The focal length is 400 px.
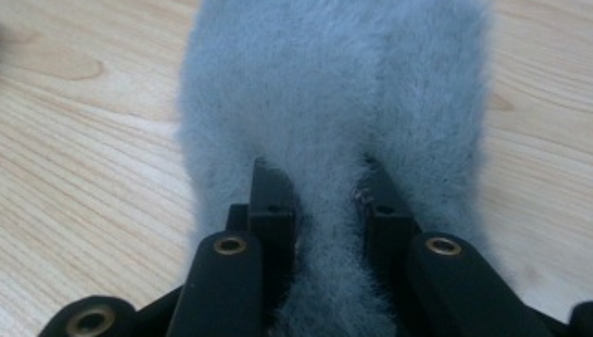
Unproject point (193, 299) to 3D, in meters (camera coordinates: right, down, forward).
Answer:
(-0.016, 0.020, 0.060)

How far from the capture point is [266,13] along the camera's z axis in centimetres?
15.0

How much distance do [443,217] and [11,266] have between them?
0.413 ft

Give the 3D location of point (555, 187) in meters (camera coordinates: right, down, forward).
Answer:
(0.082, 0.006, 0.131)

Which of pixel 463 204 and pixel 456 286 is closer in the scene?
pixel 456 286

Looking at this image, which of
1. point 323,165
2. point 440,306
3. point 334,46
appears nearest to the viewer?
point 440,306

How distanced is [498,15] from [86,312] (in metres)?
0.18

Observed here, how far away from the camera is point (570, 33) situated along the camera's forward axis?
167mm

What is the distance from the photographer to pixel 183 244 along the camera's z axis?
120 mm

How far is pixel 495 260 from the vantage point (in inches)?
4.65

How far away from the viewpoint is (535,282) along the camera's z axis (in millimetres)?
115

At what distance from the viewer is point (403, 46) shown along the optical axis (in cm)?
13.2

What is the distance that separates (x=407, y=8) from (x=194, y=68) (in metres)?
0.08

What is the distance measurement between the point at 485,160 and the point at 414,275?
7.6cm

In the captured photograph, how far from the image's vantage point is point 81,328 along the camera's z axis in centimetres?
5.7

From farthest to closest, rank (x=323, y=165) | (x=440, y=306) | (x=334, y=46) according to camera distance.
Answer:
(x=334, y=46)
(x=323, y=165)
(x=440, y=306)

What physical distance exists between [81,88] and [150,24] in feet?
0.14

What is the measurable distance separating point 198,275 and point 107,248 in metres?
0.07

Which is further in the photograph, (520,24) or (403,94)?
(520,24)

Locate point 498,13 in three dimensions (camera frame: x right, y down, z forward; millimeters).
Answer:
(86, -66, 174)

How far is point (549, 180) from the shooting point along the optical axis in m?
0.13

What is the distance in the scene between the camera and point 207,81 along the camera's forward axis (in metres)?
0.14

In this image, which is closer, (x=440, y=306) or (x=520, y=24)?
(x=440, y=306)
